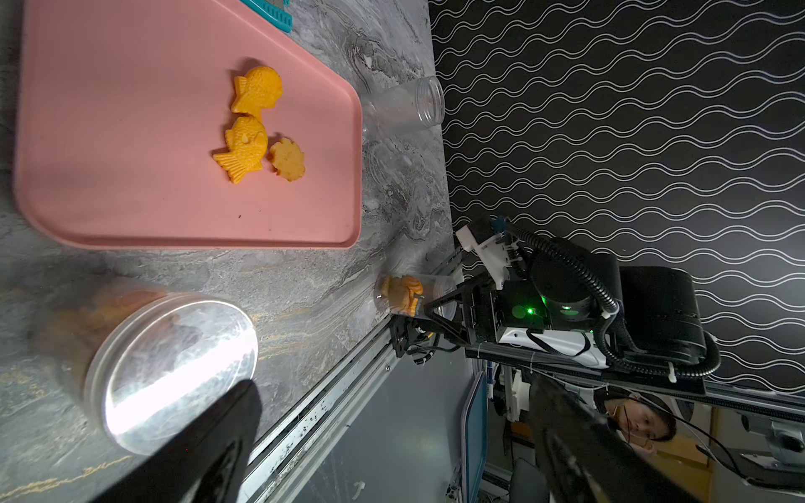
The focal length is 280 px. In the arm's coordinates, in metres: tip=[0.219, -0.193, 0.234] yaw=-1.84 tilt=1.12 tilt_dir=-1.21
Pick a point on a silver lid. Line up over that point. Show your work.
Silver lid: at (175, 369)
Spot straight below the gripper: (396, 397)
Error right in the image ≈ -0.025 m
Error up in the image ≈ -0.002 m
Image right, in the arm's axes = (cos(yaw), sin(yaw)) = (cos(-1.84), sin(-1.84)) = (-0.266, -0.964)
Image up, in the arm's axes = (-sin(yaw), cos(yaw)) = (0.964, -0.266)
Move = error right × image right + error up × image up = -0.025 × (-0.266, -0.964) + (-0.002) × (0.964, -0.266) = (0.005, 0.025) m
Goal = tip + move = (0.219, -0.193) + (0.005, 0.025) = (0.224, -0.168) m
Distance to move = √(0.005² + 0.025²) = 0.025 m
Lined up to begin with (within 0.02 m)? 0.025 ≥ 0.02, so no
